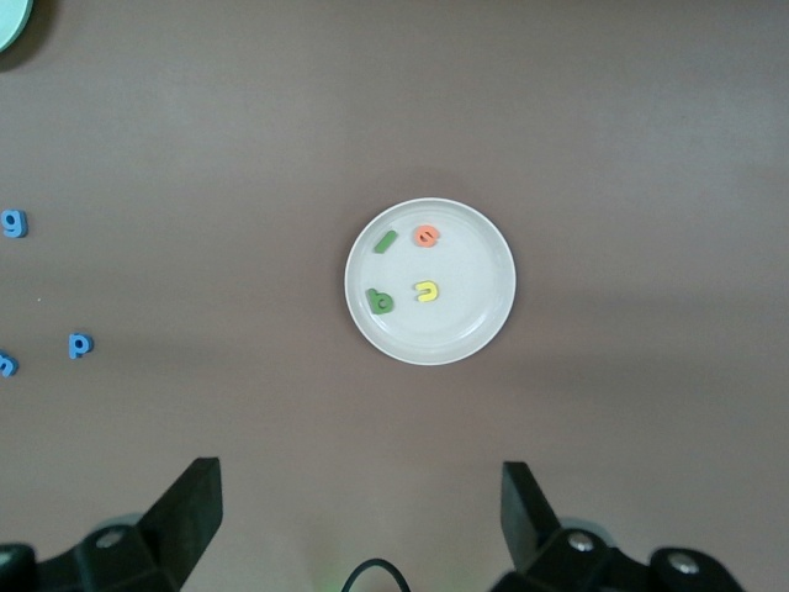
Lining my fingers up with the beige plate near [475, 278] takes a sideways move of 0.107 metres right.
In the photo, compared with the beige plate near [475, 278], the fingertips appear lower.
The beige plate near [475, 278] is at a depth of 0.570 metres.
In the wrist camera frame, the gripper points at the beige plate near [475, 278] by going up.
